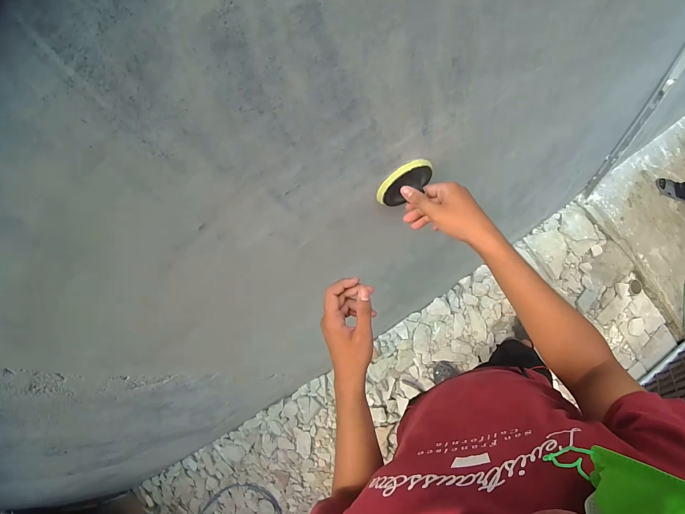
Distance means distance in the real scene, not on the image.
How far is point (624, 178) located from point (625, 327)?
2.871ft

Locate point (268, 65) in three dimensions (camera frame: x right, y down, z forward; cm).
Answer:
(-6.7, -14.8, 22.4)

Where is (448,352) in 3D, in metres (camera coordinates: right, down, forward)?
(0.490, 0.455, 1.450)

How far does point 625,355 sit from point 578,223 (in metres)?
0.775

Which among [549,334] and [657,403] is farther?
[549,334]

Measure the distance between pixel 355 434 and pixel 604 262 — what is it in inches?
62.42

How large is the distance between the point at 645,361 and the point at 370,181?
5.813ft

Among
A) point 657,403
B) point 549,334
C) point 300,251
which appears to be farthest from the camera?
point 300,251

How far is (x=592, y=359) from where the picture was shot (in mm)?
316

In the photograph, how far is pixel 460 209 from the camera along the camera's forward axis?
0.413 m

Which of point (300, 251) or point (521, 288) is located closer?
point (521, 288)

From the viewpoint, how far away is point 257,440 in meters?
1.497

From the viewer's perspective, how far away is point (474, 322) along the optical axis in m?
1.445

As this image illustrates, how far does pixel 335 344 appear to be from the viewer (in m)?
0.438

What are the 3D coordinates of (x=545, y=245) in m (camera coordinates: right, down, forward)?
(1.016, -0.068, 1.434)

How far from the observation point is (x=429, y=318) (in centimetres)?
148.7

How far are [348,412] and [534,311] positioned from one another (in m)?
0.297

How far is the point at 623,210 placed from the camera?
1281 millimetres

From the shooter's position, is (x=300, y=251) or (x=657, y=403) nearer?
(x=657, y=403)

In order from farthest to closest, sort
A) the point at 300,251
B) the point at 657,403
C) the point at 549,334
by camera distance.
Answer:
the point at 300,251, the point at 549,334, the point at 657,403

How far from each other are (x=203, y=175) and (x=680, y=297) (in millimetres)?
2112

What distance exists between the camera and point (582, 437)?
202 mm

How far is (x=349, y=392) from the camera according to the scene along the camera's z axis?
43.9cm
